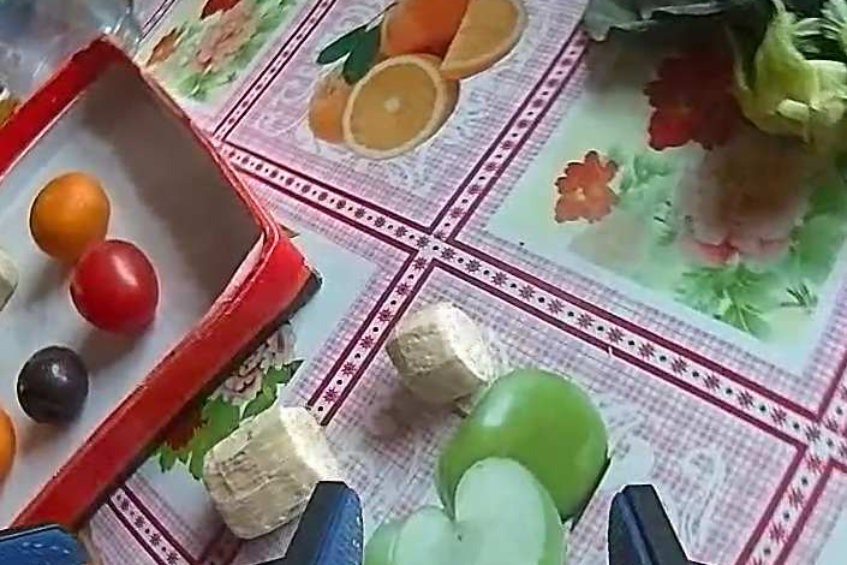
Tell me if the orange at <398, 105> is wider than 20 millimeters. Yes.
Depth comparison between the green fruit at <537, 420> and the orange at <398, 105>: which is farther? The orange.
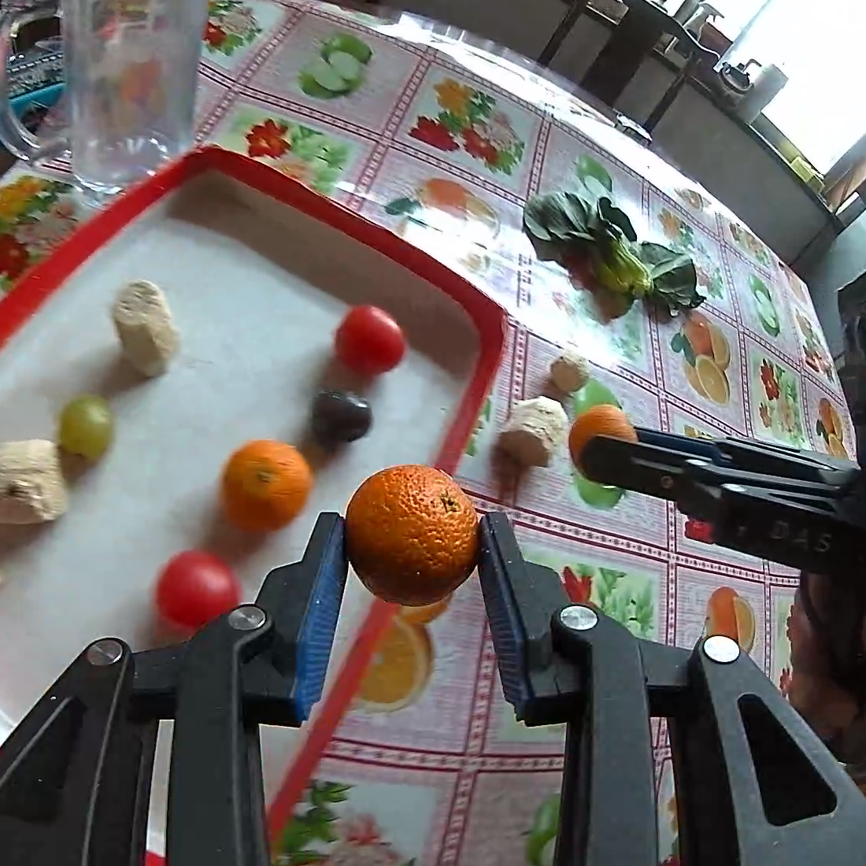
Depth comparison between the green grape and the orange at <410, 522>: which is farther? The green grape.
